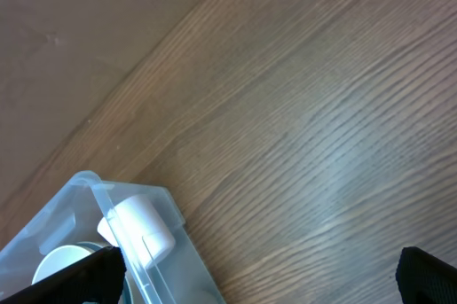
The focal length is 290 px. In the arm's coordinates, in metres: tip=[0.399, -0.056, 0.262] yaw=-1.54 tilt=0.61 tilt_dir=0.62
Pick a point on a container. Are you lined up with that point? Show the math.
Container: at (177, 286)
Where the gripper would land, going straight down: (340, 201)
Gap right in the image ≈ -0.190 m
Gap up in the image ≈ -0.107 m
Image right, in the arm's axes = (cos(yaw), sin(yaw)) = (cos(-1.54), sin(-1.54)) = (0.031, -1.000)
Image up, in the arm's axes = (-sin(yaw), cos(yaw)) = (1.000, 0.031)
Move = gap right × image right + gap up × image up = -0.190 × (0.031, -1.000) + (-0.107) × (1.000, 0.031) = (-0.113, 0.187) m
New position = tip + move = (0.399, -0.056) + (-0.113, 0.187) = (0.286, 0.131) m
Length of the move = √((-0.113)² + 0.187²) = 0.218 m
Lined up (within 0.02 m)? 0.218 ≥ 0.02, so no
